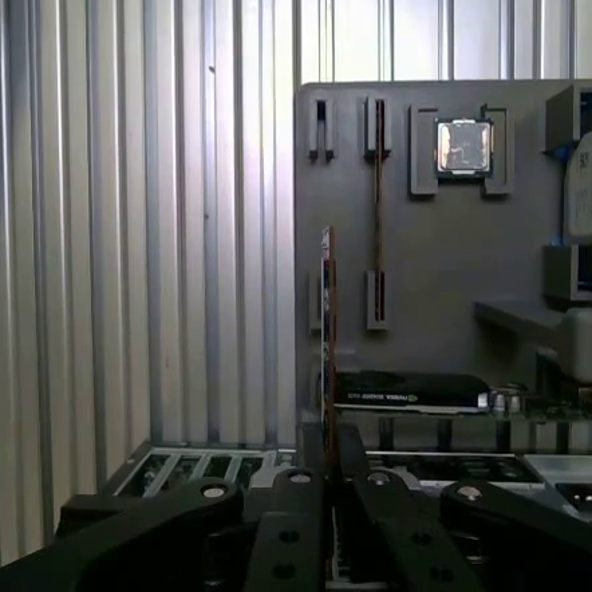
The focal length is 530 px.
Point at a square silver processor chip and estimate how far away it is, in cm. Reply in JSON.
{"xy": [464, 139], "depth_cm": 32.7}
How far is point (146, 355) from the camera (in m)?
0.360
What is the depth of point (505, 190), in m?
0.329
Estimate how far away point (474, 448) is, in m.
0.355
